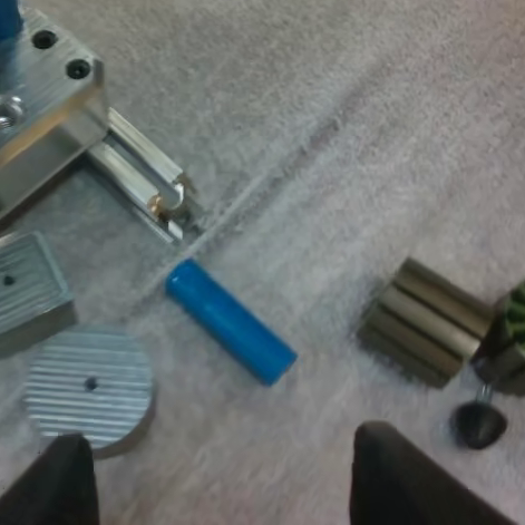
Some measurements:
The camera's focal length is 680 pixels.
With the round ribbed disc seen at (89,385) as the fixed target, is the square metal block seen at (16,297) moved down or up in the image? Answer in JSON. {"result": "down"}
Toward which side of the frame must the blue cylinder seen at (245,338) be moved to get to the round ribbed disc? Say left or right. Answer in JSON. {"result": "left"}
Is the metal fixture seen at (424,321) found to the left or right of the square metal block seen at (16,297) in this wrist-cam image? Answer in JSON. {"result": "right"}
Compared with 40 mm, is the blue cylinder narrower? Answer in JSON. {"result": true}
